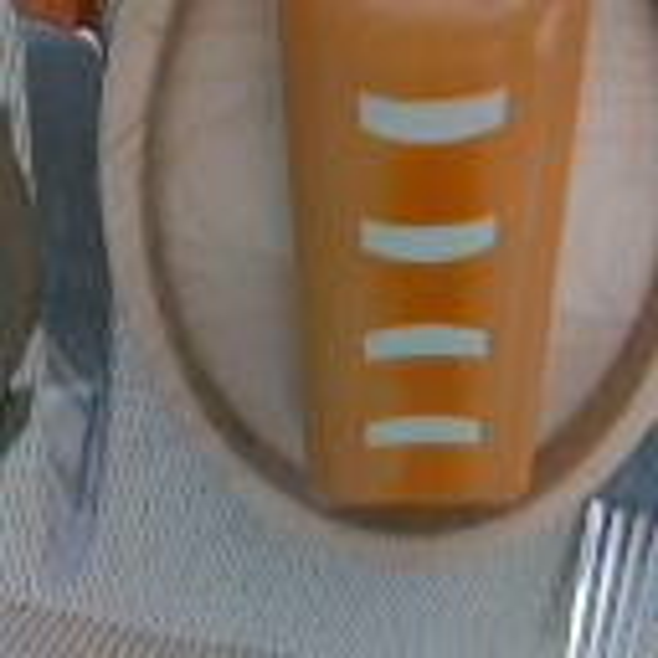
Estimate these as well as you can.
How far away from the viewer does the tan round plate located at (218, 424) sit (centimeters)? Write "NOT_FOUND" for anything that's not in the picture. 14.0 cm
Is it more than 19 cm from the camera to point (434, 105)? no
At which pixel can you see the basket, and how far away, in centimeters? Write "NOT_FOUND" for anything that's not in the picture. NOT_FOUND
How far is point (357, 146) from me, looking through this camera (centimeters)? 9.6 cm
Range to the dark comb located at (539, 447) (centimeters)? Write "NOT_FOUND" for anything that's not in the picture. NOT_FOUND
